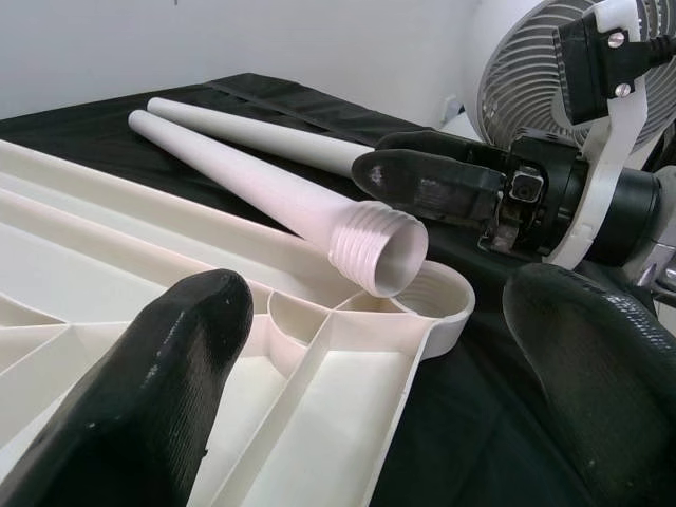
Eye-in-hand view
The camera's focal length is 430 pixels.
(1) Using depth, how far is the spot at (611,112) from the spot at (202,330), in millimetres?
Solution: About 175 millimetres.
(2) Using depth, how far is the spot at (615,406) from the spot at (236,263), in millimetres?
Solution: About 233 millimetres.
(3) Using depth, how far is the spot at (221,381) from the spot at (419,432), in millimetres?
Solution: About 136 millimetres.
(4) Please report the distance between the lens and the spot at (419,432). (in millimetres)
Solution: That's 194 millimetres.
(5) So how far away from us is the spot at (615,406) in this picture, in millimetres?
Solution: I'd estimate 67 millimetres.
